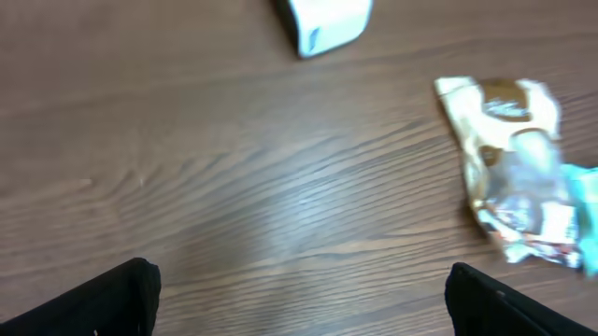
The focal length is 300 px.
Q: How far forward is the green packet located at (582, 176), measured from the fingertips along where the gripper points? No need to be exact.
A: Around 9 inches.
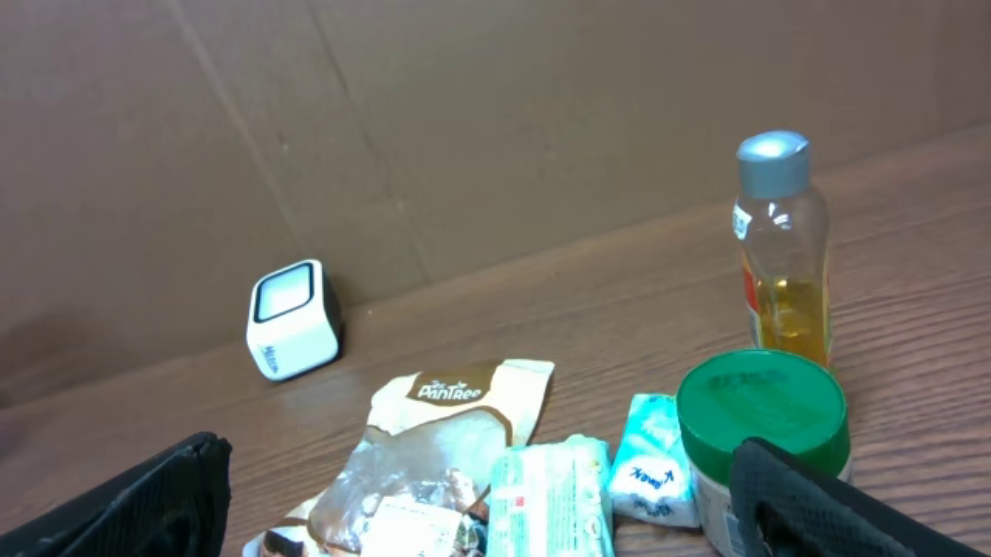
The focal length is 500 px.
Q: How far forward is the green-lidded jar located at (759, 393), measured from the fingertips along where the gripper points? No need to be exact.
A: Around 4 inches.
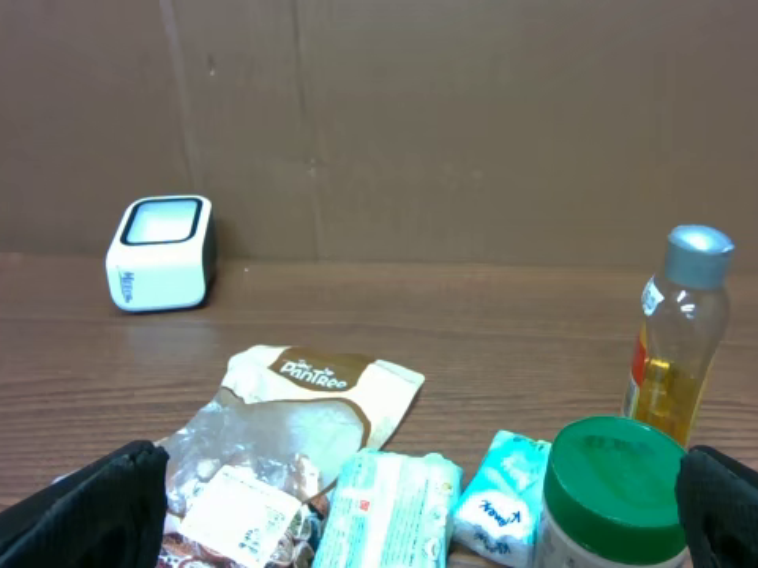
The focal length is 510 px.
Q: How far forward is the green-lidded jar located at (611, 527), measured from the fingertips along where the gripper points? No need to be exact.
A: Around 3 inches.
